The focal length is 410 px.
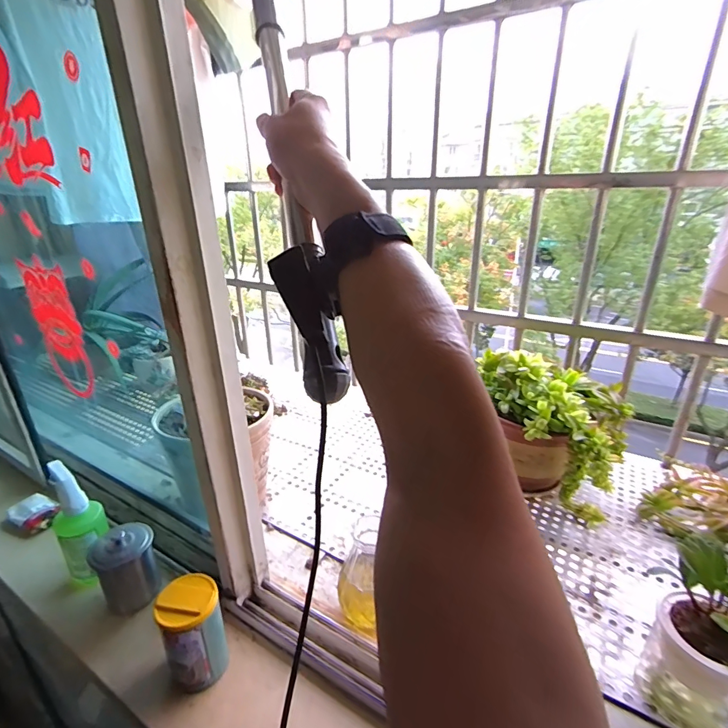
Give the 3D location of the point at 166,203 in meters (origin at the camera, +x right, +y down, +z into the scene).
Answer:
(-0.178, -0.144, 0.373)

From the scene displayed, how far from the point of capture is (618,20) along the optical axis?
2.566 feet

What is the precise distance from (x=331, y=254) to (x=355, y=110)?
971 millimetres

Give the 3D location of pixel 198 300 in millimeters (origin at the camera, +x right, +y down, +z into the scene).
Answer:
(-169, -64, 423)

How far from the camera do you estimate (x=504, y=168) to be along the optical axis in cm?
90.8

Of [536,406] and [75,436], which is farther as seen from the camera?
[75,436]

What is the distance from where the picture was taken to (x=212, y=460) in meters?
0.479

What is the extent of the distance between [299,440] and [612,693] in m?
0.745

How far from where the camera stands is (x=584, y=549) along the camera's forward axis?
0.738 m

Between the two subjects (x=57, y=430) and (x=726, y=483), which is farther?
(x=57, y=430)

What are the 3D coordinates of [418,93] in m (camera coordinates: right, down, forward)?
(0.123, -0.616, 0.955)

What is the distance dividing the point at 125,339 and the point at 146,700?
127.5 centimetres

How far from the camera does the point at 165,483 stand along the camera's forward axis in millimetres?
879

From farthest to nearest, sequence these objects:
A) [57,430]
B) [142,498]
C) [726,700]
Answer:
[57,430], [142,498], [726,700]

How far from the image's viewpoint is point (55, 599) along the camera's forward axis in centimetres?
58.5

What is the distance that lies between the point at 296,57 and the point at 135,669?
1.294 m

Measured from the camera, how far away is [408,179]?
1.016 meters

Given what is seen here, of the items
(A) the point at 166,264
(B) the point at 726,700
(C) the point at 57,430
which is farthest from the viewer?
(C) the point at 57,430

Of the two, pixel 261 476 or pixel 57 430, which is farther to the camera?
pixel 57 430

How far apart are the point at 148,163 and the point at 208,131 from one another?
3.387 ft

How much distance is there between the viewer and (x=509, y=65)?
0.855 m

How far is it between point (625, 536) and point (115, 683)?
830mm

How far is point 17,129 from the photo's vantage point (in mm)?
535
